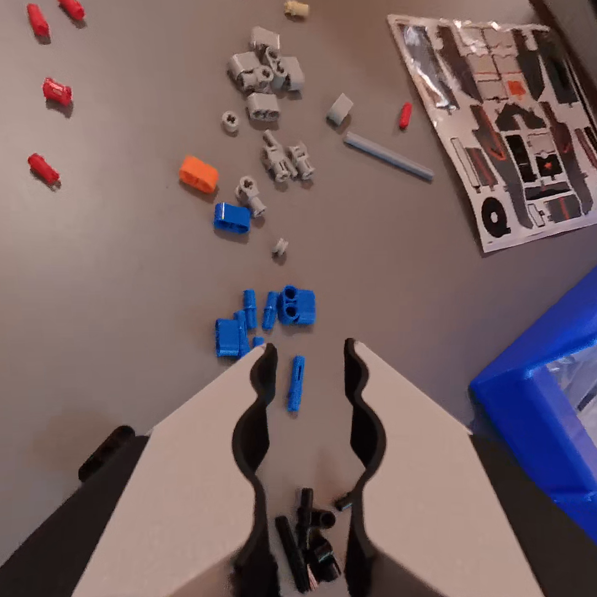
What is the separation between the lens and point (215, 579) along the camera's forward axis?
2.35 inches

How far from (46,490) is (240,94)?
191 millimetres

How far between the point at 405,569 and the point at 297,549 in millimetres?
118

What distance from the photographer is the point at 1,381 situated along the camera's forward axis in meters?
0.151

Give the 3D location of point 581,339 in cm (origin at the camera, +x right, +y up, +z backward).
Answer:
(10.4, -1.7, -16.0)

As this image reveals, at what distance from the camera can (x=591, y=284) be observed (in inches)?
10.05

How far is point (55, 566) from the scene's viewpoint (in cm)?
6.1

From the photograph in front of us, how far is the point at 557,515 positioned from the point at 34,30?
24.3 cm

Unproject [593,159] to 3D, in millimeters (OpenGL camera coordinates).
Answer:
(212, 93, -338)

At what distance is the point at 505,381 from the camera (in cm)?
18.4

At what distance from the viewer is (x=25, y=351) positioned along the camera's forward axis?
157 mm

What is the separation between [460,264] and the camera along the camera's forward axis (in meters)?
0.255

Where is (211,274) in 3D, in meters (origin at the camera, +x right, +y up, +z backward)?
(-0.036, 0.008, -0.195)

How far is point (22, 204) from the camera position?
176 mm

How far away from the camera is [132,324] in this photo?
175mm
